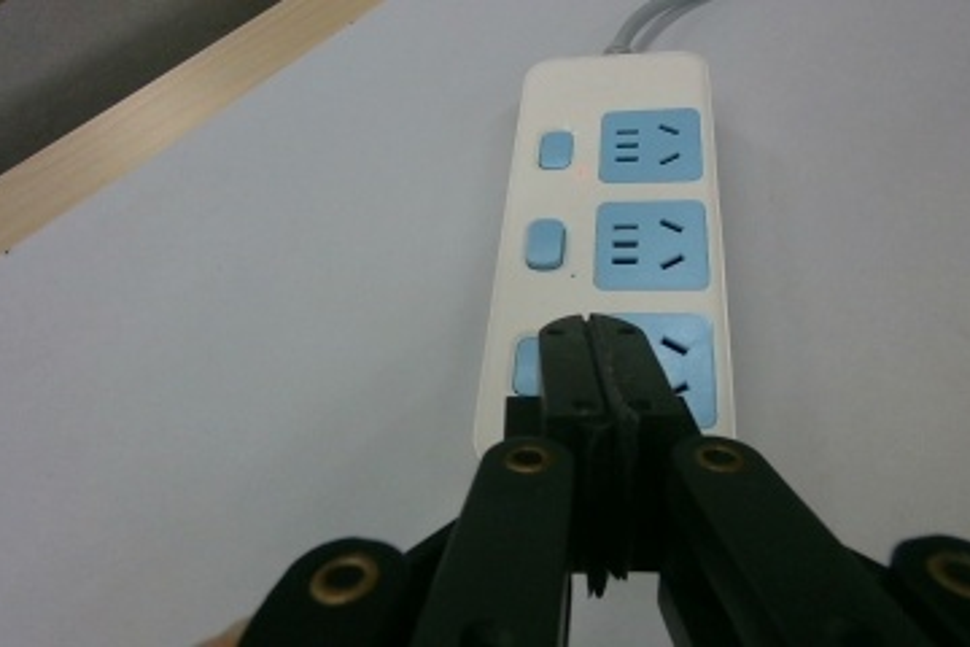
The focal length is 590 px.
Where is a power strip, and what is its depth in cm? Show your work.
Position in the image: (612, 217)
Opposite edges: (499, 258), (719, 242)
Size in pixels = √((719 − 499)² + (258 − 242)²) = 221 px
Physical size ≈ 7.0 cm
Distance = focal length × physical size ÷ size in pixels = 590 × 7.0 ÷ 221 = 18.7 cm
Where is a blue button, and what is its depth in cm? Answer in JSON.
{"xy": [545, 230], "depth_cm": 19.1}
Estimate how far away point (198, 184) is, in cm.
27.1
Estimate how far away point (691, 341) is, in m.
0.166
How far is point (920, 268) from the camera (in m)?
0.199
